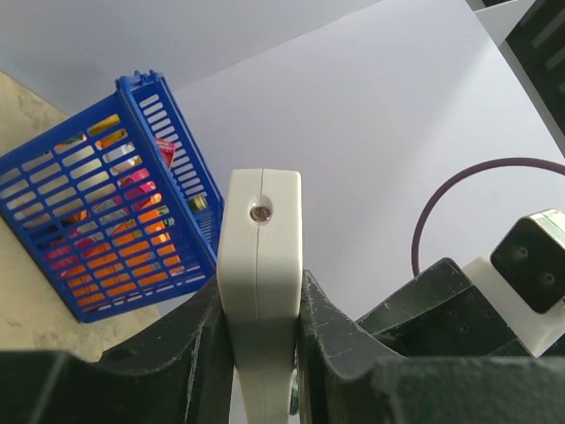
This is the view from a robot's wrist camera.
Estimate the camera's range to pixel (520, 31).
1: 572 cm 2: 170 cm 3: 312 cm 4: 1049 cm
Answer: 3: 312 cm
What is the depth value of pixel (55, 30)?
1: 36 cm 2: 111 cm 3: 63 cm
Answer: 3: 63 cm
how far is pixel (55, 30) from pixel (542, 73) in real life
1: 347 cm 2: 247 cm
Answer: 1: 347 cm
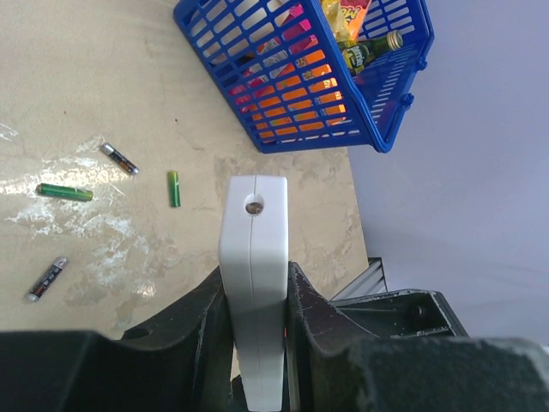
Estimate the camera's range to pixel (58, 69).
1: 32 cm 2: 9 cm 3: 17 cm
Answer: 1: 32 cm
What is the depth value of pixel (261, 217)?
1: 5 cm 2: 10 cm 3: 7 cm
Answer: 2: 10 cm
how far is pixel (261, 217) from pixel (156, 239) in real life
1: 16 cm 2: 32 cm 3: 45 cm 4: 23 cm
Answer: 2: 32 cm
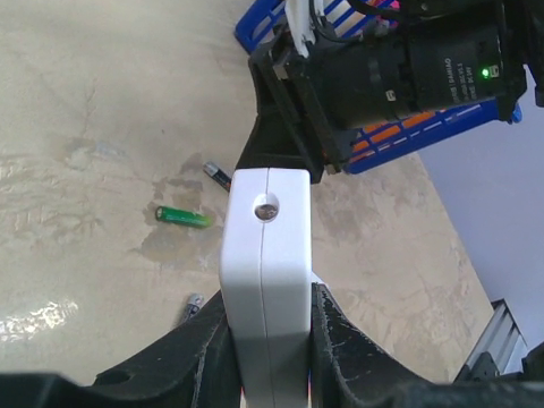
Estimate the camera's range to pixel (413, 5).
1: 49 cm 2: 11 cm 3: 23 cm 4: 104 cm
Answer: 3: 23 cm
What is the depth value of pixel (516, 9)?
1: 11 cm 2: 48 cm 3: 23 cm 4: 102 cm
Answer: 3: 23 cm
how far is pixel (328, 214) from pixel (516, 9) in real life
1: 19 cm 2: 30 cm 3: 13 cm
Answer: 2: 30 cm
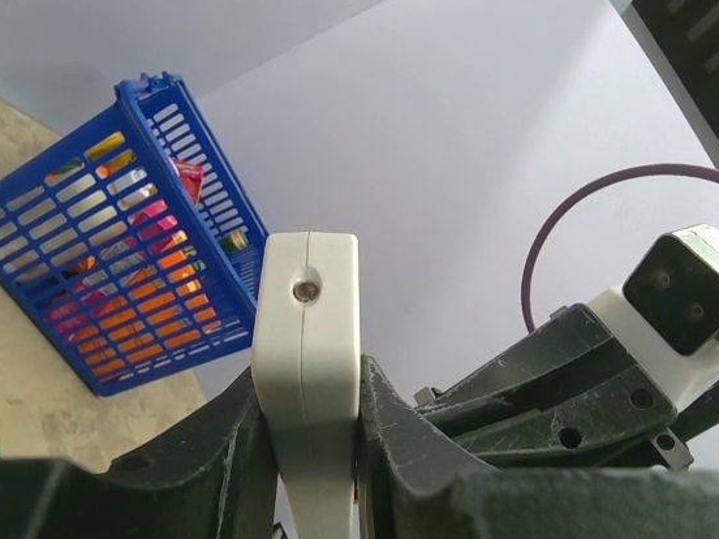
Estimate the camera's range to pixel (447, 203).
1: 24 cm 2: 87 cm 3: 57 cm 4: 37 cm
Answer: 2: 87 cm
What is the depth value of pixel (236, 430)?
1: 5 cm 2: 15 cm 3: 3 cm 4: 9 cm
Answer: 4: 9 cm
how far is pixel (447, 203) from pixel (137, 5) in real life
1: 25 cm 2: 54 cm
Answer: 2: 54 cm
